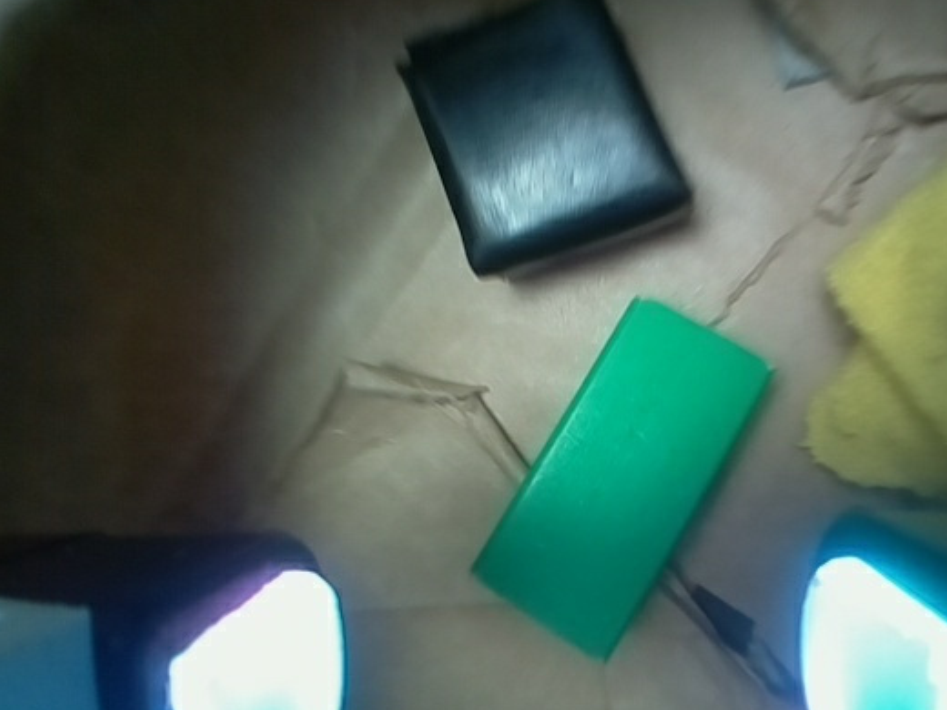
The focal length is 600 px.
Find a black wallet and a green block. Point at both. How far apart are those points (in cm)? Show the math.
Black wallet: pixel (552, 155), depth ≈ 11.0 cm
Green block: pixel (581, 545), depth ≈ 10.8 cm
Offset in the image plane ≈ 7.1 cm
Depth offset = 11.0 - 10.8 = 0.2 cm
Distance = sqrt(offset in the image plane^2 + depth offset^2) = sqrt(7.1^2 + 0.2^2) = 7.1 cm
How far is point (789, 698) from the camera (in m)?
0.11
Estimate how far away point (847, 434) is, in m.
0.11
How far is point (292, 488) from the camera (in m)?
0.14
